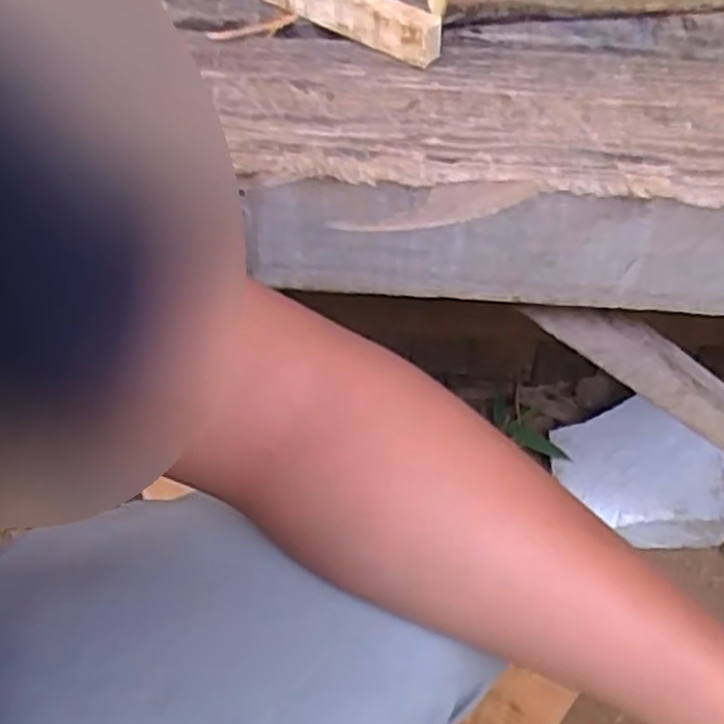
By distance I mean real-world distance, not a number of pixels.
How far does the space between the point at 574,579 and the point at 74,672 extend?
0.753 feet

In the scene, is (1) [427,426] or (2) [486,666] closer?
(1) [427,426]

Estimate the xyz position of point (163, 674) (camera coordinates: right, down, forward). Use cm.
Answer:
(-8.7, 13.8, 36.3)

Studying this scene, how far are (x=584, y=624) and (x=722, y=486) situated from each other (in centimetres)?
68.6

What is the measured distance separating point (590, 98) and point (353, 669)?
0.291 metres

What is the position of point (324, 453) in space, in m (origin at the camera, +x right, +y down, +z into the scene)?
(-0.014, 0.036, 0.320)

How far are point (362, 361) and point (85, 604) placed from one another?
0.177 m

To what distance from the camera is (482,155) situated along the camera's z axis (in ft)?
1.248

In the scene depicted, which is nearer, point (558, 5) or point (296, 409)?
point (296, 409)

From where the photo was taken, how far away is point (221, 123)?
1.307 ft

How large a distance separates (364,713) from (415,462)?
12.1 centimetres

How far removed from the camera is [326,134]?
1.291 feet

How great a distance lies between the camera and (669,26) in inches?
17.90

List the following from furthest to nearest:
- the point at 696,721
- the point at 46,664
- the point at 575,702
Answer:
the point at 575,702 > the point at 46,664 > the point at 696,721

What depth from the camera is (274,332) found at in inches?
13.38

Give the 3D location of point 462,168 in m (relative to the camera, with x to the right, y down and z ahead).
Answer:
(0.046, -0.088, 0.377)

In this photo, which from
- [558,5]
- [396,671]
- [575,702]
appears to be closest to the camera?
[396,671]

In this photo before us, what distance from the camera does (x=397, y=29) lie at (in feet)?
1.366

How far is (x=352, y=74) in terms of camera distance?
0.419 m

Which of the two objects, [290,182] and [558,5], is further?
[558,5]

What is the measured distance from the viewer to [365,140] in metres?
0.389

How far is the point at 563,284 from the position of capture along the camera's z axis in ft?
1.363

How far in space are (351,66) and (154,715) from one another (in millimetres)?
323
